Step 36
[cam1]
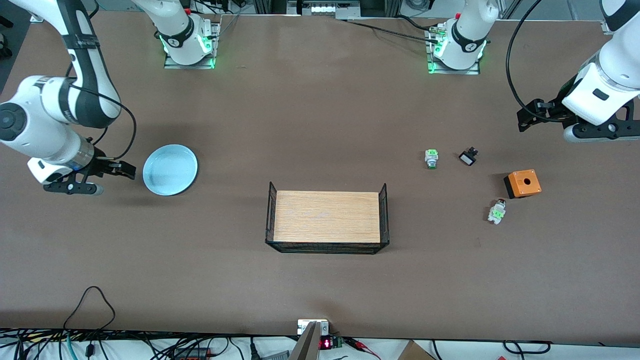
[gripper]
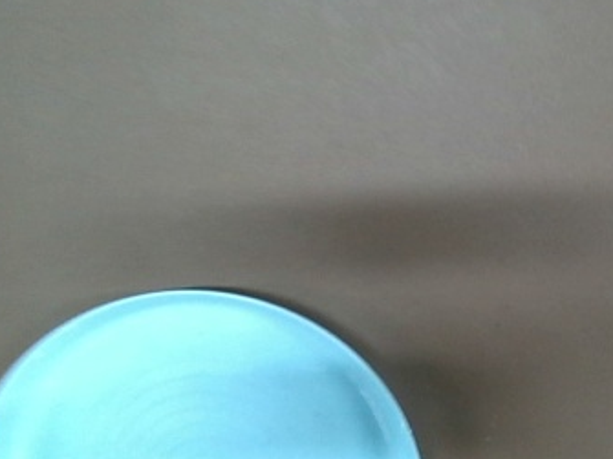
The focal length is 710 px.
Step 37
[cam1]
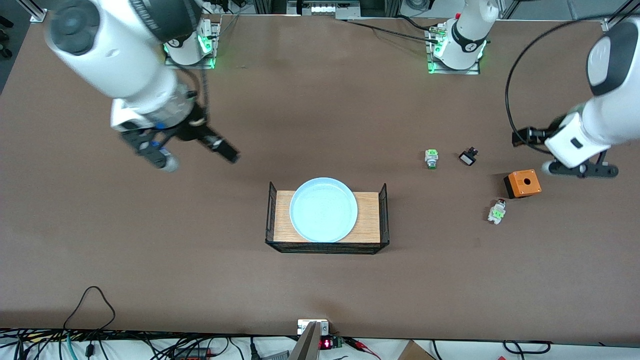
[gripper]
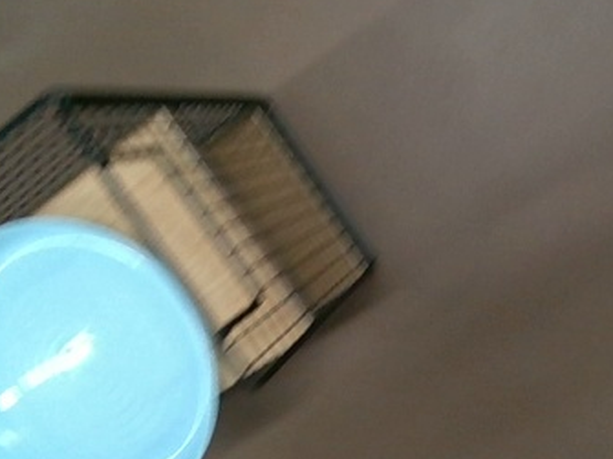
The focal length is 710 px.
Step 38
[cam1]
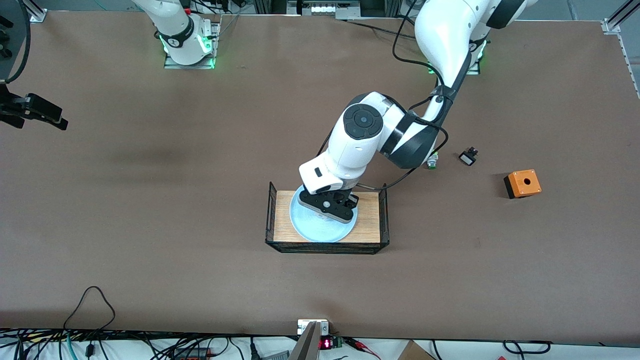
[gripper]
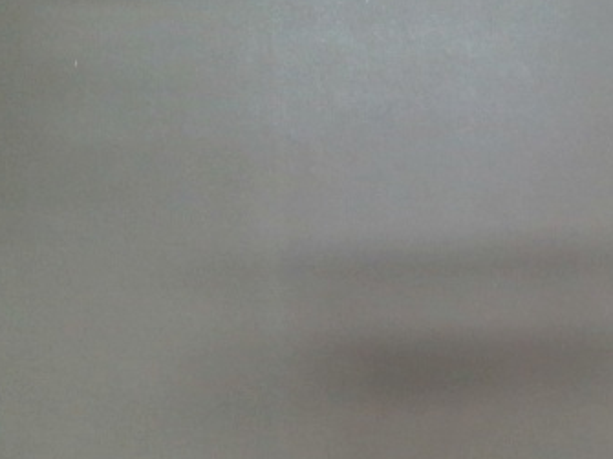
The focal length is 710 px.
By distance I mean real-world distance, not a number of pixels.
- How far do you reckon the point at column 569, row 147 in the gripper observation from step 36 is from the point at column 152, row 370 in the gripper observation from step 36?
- Looks like 19.6 cm.
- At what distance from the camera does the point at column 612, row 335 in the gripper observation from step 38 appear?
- It's about 55.9 cm away.
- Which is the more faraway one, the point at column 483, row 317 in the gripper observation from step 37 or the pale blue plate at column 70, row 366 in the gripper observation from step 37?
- The point at column 483, row 317 in the gripper observation from step 37 is more distant.
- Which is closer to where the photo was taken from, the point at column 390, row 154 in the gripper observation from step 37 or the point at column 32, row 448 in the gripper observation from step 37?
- The point at column 32, row 448 in the gripper observation from step 37 sits closer.
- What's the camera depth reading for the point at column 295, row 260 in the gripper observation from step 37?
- About 44.7 cm.
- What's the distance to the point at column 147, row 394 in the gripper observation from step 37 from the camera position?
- I'd say 41.6 cm.
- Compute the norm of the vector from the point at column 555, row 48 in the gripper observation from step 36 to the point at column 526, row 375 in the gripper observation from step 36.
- About 13.7 cm apart.
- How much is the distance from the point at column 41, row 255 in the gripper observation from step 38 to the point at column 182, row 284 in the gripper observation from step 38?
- Roughly 12.1 cm in a straight line.
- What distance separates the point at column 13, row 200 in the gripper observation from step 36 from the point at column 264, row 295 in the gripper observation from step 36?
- Best guess: 10.7 cm.
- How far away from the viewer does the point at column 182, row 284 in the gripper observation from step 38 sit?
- 61.7 cm.
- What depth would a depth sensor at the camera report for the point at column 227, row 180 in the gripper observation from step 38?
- Somewhere near 59.8 cm.
